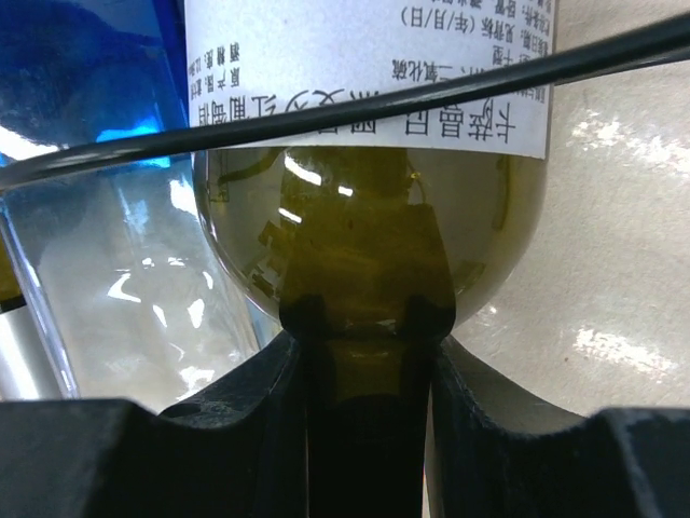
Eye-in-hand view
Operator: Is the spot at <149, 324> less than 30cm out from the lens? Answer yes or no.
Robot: yes
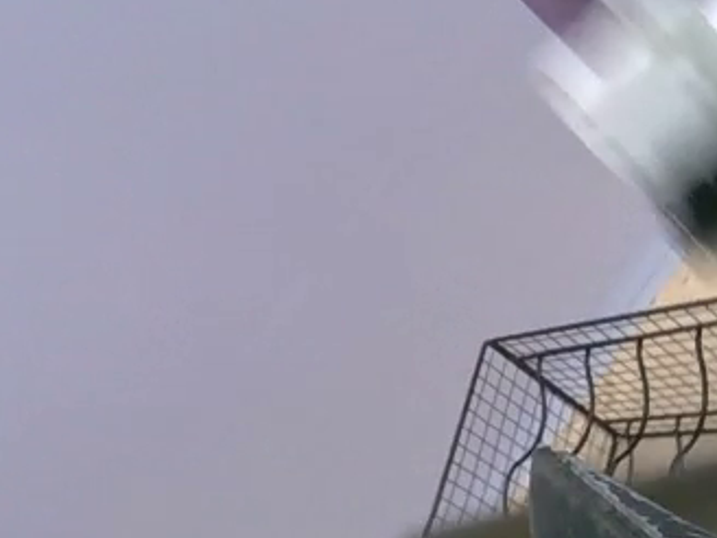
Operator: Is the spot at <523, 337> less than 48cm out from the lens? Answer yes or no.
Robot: no
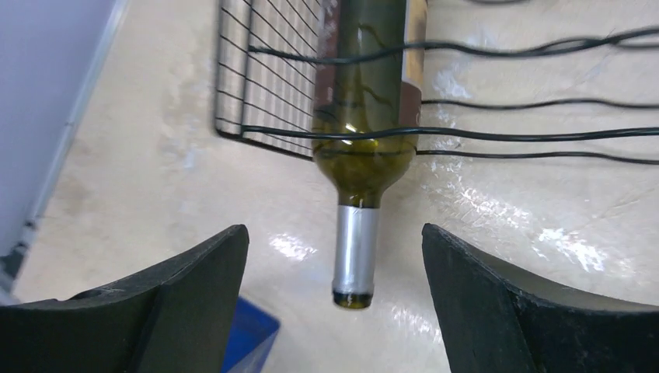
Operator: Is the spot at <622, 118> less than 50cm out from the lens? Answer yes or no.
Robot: yes
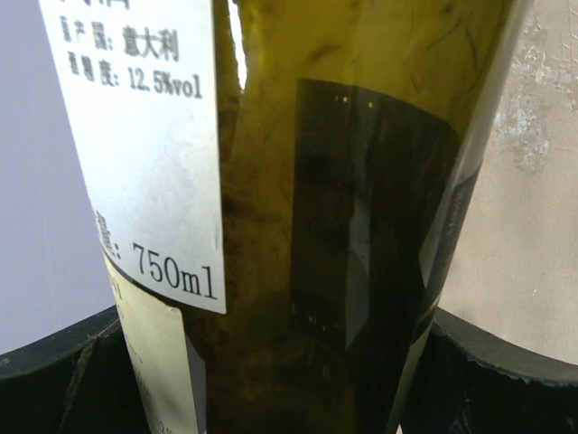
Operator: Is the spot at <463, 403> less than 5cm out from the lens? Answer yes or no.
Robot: no
